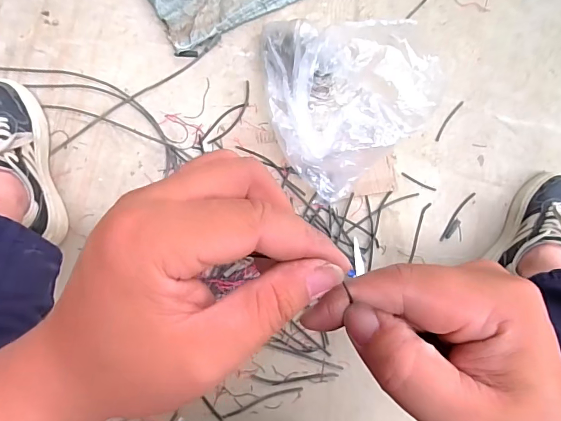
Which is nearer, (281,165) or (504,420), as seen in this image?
(504,420)

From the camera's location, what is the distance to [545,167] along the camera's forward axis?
75.3cm

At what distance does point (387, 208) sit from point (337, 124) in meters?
0.190

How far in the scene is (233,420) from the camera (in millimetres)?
639

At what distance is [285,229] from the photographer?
0.142m

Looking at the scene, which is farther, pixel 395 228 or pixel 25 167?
pixel 395 228

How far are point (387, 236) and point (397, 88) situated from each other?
9.86 inches

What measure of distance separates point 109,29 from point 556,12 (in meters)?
0.871

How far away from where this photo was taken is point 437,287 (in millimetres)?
148

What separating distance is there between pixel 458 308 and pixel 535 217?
631mm

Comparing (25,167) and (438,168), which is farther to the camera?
(438,168)

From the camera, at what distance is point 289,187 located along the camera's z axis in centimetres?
68.4

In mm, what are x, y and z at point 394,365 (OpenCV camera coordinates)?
(40, 55, 139)

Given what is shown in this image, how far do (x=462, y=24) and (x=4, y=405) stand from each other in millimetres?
879

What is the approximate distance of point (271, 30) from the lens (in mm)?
677

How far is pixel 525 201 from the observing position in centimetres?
71.7

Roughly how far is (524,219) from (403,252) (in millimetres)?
218

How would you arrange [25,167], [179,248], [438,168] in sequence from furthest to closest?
[438,168]
[25,167]
[179,248]

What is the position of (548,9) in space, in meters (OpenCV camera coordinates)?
(0.545, -0.407, 0.797)

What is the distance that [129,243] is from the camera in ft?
0.407

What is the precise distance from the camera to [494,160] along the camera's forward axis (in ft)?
2.446

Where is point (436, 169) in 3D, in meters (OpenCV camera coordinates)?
(0.291, -0.077, 0.730)

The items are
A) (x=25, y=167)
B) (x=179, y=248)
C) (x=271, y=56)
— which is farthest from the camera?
(x=271, y=56)
